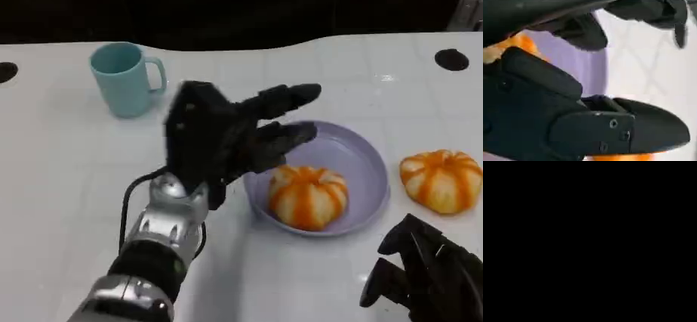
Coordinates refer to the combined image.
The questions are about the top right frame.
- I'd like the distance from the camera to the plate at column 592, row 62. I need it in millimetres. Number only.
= 332
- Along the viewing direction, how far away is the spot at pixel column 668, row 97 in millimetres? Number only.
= 503
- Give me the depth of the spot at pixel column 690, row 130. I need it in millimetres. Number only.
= 570
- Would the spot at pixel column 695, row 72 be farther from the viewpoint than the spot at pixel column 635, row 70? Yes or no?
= yes
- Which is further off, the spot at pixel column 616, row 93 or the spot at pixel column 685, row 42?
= spot at pixel column 685, row 42
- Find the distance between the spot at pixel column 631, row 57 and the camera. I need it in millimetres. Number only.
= 417
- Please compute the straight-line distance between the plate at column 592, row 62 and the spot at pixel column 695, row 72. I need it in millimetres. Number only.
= 349
